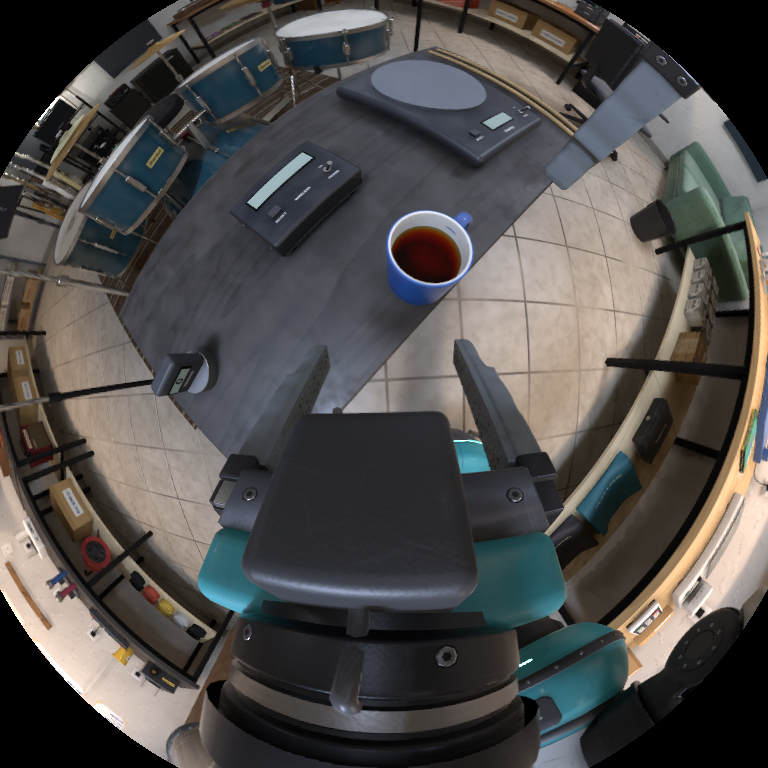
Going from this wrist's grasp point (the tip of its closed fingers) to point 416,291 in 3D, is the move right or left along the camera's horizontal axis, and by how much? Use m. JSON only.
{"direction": "right", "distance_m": 0.027}

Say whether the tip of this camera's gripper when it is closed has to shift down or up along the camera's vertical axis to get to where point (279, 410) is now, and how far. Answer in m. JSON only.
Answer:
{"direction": "down", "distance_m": 0.031}

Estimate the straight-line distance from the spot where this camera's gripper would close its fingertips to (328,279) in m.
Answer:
0.19

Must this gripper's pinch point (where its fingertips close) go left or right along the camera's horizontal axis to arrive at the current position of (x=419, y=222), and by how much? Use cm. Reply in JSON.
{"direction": "right", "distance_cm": 3.1}

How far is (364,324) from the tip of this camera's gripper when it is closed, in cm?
15.5

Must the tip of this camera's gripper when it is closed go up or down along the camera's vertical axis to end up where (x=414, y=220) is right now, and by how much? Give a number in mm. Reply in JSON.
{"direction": "up", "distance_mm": 137}

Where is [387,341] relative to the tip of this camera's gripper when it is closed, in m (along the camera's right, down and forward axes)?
(0.000, -0.031, 0.145)

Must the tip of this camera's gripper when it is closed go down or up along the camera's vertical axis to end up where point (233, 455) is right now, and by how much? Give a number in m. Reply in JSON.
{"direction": "down", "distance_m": 0.045}

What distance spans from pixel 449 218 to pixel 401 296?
0.348 ft

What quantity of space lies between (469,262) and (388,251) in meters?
0.07

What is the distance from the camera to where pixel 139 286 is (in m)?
0.30

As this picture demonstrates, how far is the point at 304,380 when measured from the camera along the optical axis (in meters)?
0.13

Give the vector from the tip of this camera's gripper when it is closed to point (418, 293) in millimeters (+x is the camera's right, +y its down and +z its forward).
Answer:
(29, -68, 76)

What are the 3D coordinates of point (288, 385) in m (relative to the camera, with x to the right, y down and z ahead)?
(-0.047, 0.001, 0.124)

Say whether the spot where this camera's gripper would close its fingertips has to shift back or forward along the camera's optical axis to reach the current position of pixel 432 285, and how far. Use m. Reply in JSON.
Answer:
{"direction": "forward", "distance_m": 0.045}

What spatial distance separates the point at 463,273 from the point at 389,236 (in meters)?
0.07

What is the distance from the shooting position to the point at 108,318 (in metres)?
0.98

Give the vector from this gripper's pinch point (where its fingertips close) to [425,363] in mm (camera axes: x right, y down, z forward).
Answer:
(158, -60, 846)

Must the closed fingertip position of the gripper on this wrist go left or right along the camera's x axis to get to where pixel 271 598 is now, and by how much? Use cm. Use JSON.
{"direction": "left", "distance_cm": 2.6}

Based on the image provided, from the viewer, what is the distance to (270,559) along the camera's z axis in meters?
0.03
